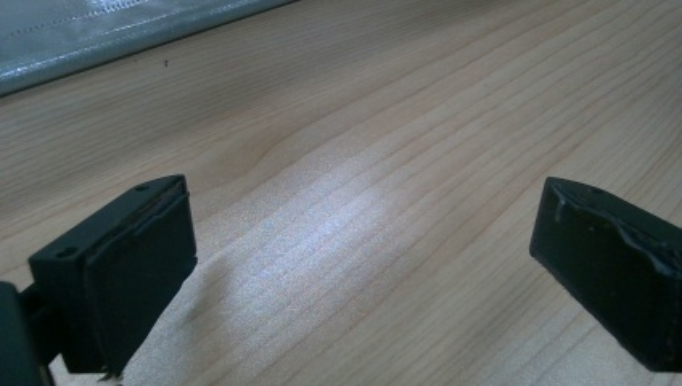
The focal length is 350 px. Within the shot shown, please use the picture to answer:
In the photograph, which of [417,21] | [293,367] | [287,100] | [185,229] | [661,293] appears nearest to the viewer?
[661,293]

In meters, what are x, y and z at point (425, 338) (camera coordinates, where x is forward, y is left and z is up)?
(0.111, -0.027, -0.046)

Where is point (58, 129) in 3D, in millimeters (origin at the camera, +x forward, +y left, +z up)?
(132, 108, 24)

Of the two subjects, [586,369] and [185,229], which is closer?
[185,229]

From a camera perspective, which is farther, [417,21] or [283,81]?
[417,21]

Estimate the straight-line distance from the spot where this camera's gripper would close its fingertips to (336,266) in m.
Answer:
0.03

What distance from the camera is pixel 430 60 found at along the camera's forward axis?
0.17m

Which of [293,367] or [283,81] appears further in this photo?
[283,81]

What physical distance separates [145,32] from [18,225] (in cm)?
9.4

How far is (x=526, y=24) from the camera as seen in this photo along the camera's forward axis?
199 millimetres

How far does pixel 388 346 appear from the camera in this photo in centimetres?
10.9

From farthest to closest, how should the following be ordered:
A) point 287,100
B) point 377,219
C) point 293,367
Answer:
point 287,100
point 377,219
point 293,367

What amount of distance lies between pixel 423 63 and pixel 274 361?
0.483 ft

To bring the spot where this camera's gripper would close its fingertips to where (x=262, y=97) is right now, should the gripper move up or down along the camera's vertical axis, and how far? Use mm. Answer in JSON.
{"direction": "up", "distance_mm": 43}

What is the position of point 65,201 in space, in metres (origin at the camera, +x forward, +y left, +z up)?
(0.119, 0.095, -0.003)

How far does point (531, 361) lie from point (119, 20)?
0.21 meters

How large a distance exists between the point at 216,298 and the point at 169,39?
12.3 cm

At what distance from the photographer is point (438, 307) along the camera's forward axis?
116 millimetres

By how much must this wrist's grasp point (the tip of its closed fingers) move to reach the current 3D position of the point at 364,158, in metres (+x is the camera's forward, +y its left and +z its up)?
(0.030, 0.001, 0.016)

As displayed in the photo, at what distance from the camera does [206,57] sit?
0.16 meters

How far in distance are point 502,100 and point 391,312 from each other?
0.382 feet

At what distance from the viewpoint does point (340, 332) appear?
10.9 centimetres

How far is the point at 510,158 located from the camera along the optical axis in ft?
0.49

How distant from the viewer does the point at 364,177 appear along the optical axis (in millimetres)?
137

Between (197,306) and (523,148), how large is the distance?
14.4cm

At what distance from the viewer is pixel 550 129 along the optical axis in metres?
0.16

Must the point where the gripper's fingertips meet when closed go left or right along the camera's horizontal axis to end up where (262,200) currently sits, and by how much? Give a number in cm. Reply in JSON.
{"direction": "left", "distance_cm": 3.8}
